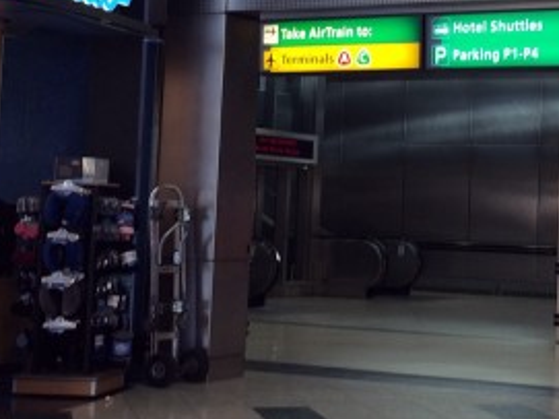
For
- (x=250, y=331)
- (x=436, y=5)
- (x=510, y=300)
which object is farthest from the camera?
(x=510, y=300)

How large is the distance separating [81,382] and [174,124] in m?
2.06

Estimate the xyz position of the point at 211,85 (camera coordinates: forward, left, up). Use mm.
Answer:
(9303, 471, 872)

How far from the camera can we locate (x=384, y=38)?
8689 mm

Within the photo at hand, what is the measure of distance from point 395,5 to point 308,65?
866mm

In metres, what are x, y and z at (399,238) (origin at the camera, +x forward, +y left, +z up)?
(19.28, -1.76, -0.43)

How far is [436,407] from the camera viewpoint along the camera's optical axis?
7.95m

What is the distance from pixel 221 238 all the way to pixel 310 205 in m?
10.3

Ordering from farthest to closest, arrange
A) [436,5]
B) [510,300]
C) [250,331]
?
[510,300]
[250,331]
[436,5]

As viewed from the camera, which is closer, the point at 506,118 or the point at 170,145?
the point at 170,145

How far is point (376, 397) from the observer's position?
836cm

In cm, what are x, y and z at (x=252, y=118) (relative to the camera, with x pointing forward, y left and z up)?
(952, 19, 66)

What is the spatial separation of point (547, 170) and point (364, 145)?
2956 millimetres

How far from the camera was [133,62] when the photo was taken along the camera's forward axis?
369 inches

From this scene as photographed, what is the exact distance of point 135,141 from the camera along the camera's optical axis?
9.31 meters

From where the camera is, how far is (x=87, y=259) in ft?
27.6

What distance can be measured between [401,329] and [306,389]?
4.60 metres

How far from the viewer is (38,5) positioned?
821 centimetres

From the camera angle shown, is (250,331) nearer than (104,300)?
No

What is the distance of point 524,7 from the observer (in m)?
8.13

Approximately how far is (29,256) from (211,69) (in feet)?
6.13

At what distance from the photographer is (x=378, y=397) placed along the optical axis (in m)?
8.35

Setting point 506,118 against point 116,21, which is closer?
point 116,21
